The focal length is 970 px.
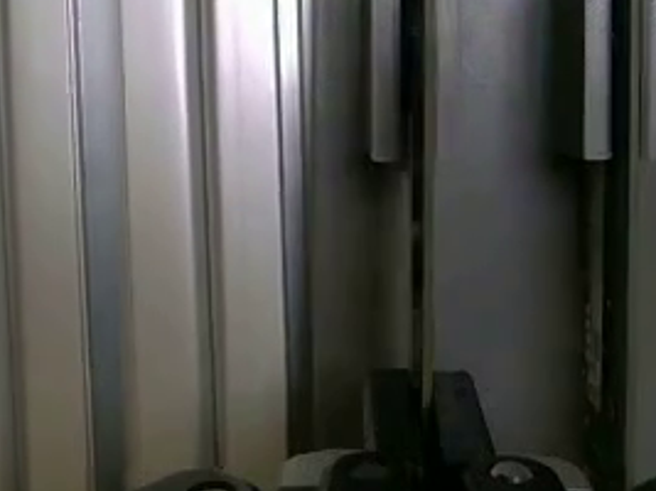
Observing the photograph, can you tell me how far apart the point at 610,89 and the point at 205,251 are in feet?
0.276

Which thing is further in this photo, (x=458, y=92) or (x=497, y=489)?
(x=458, y=92)

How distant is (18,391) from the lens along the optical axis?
198 millimetres

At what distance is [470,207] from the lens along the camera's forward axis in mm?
184

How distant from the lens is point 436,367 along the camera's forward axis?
189 millimetres

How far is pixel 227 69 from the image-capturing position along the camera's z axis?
0.617ft

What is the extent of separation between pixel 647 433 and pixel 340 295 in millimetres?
65

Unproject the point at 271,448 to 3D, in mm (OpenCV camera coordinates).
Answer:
(-11, 40, 199)

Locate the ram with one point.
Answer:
(416, 190)

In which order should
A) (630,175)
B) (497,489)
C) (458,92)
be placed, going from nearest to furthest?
(497,489)
(630,175)
(458,92)

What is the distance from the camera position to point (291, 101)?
0.189 m

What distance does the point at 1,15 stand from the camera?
0.187 metres

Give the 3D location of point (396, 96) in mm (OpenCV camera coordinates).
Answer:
(12, -25, 161)

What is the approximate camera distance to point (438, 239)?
7.28 inches

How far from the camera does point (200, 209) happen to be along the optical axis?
0.193 meters

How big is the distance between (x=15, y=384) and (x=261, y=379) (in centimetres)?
4.9

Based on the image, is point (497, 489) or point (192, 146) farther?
point (192, 146)

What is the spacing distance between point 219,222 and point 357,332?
0.035m
